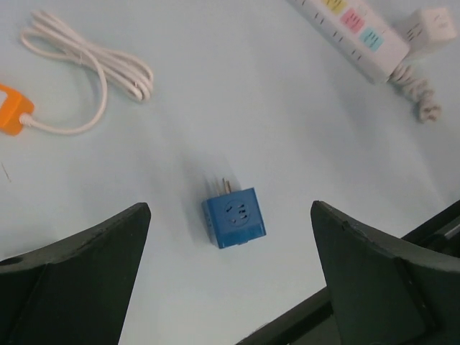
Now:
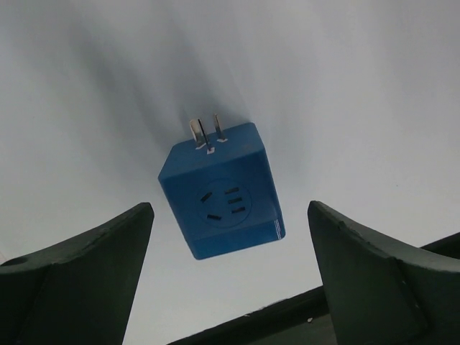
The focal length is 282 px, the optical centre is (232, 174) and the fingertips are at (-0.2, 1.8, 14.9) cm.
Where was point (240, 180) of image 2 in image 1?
[245, 200]
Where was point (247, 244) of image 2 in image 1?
[247, 237]
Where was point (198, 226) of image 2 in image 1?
[223, 225]
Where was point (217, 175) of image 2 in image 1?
[234, 198]
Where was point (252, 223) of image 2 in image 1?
[250, 224]
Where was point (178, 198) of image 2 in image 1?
[215, 209]
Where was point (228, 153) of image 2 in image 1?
[238, 191]
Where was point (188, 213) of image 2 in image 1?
[219, 217]
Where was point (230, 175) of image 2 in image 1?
[240, 198]
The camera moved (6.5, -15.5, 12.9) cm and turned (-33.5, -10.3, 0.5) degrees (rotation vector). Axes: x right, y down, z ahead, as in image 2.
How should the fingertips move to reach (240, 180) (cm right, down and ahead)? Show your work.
Match in image 1: (245, 200)
Lens distortion: small
With the camera's turn undone = (245, 200) rotated by (33.5, 10.3, -0.5) degrees = (303, 20)
Disparity in y = 20 − 180 = -160 px
Pixels from centre = 20 − 174 = -154 px
Depth = (focal length × move down − pixels from centre × move ahead) / disparity = (282 × (-15.5) − (-154) × 12.9) / (-160) = (-4371 − (-1986.6)) / (-160) = -2384.4 / (-160) = 14.9 cm
Right of the camera = (x − centre x) × depth / focal length = (240 − 232) × 14.9 / 282 = 0.4 cm
Down from the camera = (y − centre y) × depth / focal length = (180 − 174) × 14.9 / 282 = 0.3 cm
From the fingertips = (right, down, depth) − fingertips = (0.4, 0.3, 14.9) − (-0.2, 1.8, 14.9) = (0.6, -1.5, 0.0) cm
Would closing now pinch that exact spot? maybe
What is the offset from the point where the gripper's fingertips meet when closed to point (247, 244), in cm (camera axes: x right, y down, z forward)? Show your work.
Match in image 1: (247, 237)
Lens distortion: small
With the camera's turn undone = (247, 237) rotated by (33.5, 10.3, -0.5) degrees = (302, 65)
Disparity in y = 65 − 244 = -179 px
Pixels from centre = 65 − 174 = -109 px
Depth = (focal length × move down − pixels from centre × move ahead) / disparity = (282 × (-15.5) − (-109) × 12.9) / (-179) = (-4371 − (-1406.1)) / (-179) = -2964.9 / (-179) = 16.6 cm
Right of the camera = (x − centre x) × depth / focal length = (247 − 232) × 16.6 / 282 = 0.9 cm
Down from the camera = (y − centre y) × depth / focal length = (244 − 174) × 16.6 / 282 = 4.1 cm
From the fingertips = (right, down, depth) − fingertips = (0.9, 4.1, 16.6) − (-0.2, 1.8, 14.9) = (1.1, 2.3, 1.7) cm
Would closing now pinch that exact spot? no
